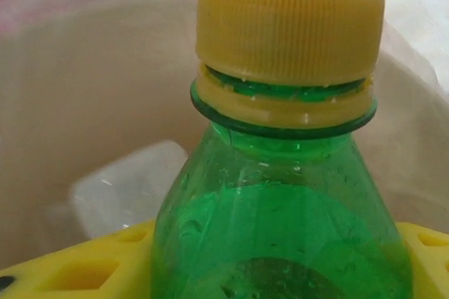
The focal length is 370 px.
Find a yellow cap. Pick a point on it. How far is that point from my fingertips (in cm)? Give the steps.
Where the fingertips would meet: pixel (283, 241), depth ~ 9.3 cm
Yellow cap: pixel (282, 27), depth ~ 6.1 cm
Forward = object depth - fingertip depth = 6.1 - 9.3 = -3.2 cm
Right of the fingertips ~ 0.0 cm
Down from the fingertips ~ -4.8 cm
Distance = sqrt(forward**2 + right**2 + down**2) = sqrt((-3.2)**2 + 0.0**2 + (-4.8)**2) = 5.8 cm
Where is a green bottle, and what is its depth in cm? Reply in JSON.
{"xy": [275, 228], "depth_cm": 6.5}
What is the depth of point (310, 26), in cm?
6.1
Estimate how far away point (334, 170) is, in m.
0.071
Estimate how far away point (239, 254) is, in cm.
6.4
